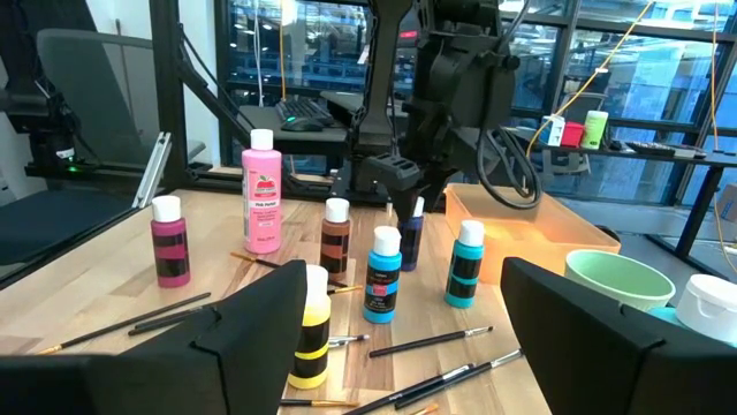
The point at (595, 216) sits 333.5 cm from the camera.
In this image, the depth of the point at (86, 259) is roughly 45.3 cm.
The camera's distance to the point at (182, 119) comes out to 68.5 cm.
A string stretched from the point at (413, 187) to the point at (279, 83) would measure 309.5 cm.
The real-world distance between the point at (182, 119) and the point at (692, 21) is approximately 440.5 cm.
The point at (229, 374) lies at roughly 6.0 cm from the camera.
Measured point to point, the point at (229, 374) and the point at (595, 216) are 384.1 cm apart.
